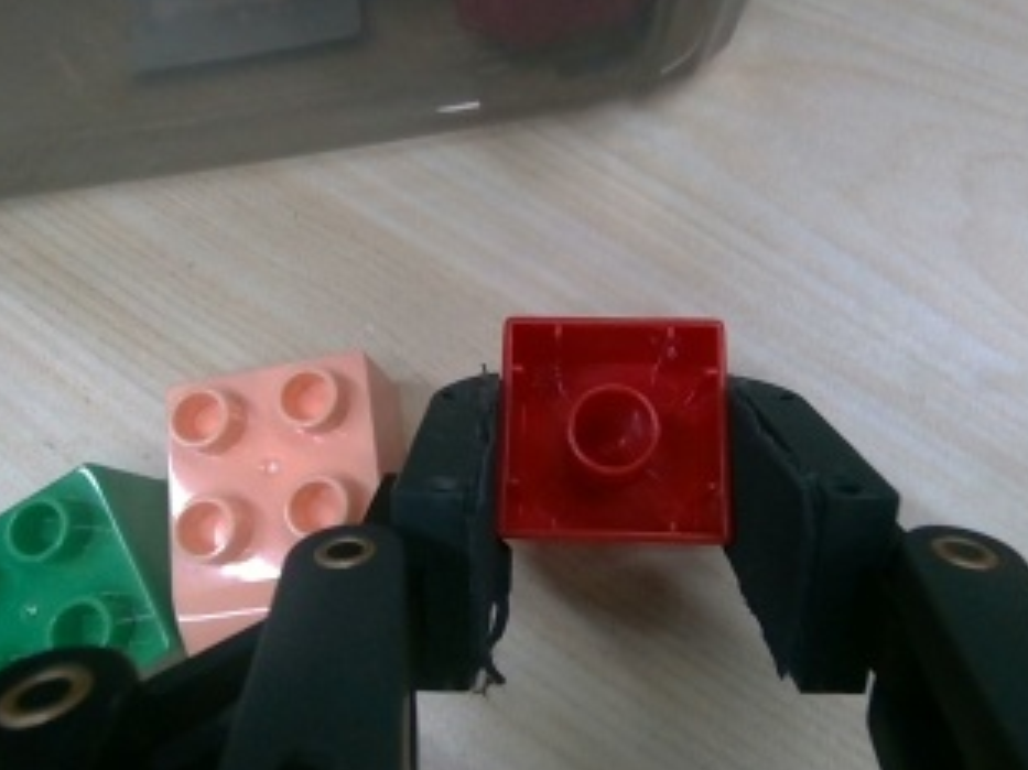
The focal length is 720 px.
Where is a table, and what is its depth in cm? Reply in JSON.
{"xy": [1003, 239], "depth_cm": 12.9}
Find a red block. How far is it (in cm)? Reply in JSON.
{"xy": [613, 427], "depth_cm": 9.3}
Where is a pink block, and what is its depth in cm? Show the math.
Pixel: (276, 470)
Edges: (171, 521), (379, 482)
Span in pixels = √((379 − 171)² + (521 − 482)²) = 212 px
True span ≈ 2.9 cm
Depth = focal length × true span ÷ span in pixels = 720 × 2.9 ÷ 212 = 9.8 cm
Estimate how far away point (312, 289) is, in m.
0.134
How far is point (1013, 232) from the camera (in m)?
0.130
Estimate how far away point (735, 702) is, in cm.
11.1
